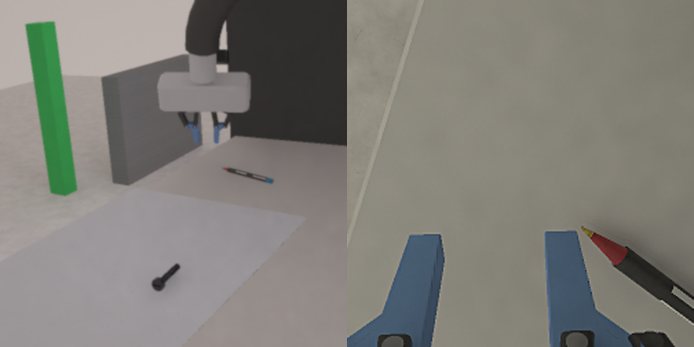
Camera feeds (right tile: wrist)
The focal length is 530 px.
Comparing point column 643, row 39 with point column 370, row 84, the nearer to the camera is point column 643, row 39.
From the lens, point column 522, row 237 is about 195 millimeters away.
The distance from the camera to point column 425, row 214 is 194 millimeters.
Point column 510, row 85 appears at a camera distance of 178 millimeters.
